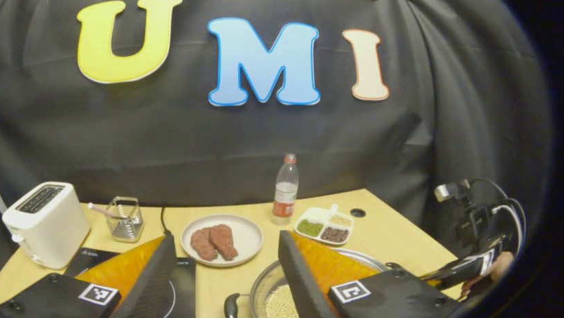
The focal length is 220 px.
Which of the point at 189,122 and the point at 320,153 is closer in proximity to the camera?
the point at 189,122

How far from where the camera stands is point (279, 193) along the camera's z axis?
0.591 m

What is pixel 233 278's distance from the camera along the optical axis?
0.405 metres

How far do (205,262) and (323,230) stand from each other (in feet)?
1.058

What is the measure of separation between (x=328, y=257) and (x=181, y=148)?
56.7 centimetres

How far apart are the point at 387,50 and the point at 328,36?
28.9 cm

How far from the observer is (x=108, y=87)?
42.7 cm

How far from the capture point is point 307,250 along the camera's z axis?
13.1 centimetres

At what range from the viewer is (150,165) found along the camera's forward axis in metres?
0.569

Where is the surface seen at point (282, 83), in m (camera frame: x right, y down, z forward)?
(0.008, -0.247, 0.609)

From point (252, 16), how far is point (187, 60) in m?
0.255

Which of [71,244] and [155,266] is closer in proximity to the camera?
[155,266]

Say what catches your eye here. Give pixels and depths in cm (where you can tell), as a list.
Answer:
- cooktop (180, 311)
- white toaster (45, 225): 22.8 cm
- pot (272, 311)
- water bottle (285, 191)
- wire basket (124, 219)

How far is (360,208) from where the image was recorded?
0.713 m

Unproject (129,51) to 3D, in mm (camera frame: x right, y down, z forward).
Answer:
(-401, -338, 423)

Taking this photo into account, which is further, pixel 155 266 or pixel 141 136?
pixel 141 136

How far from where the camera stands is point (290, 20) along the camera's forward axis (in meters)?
0.568

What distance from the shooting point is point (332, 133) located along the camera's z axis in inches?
28.28
